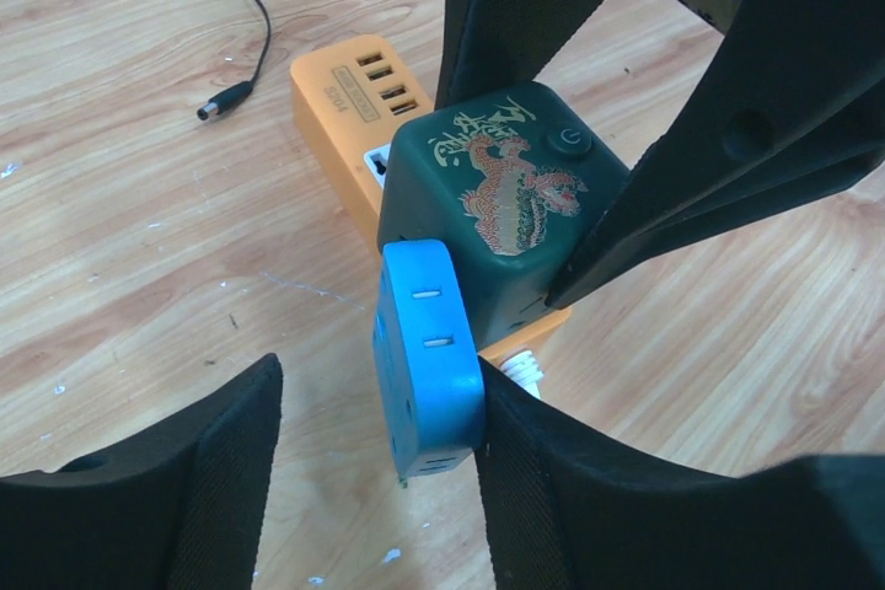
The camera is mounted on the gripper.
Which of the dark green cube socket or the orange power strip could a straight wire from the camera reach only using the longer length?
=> the orange power strip
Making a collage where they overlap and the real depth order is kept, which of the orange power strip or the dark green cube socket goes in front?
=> the dark green cube socket
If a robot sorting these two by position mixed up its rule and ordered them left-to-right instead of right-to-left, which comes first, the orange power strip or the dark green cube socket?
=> the orange power strip
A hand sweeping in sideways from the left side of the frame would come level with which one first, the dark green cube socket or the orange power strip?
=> the orange power strip
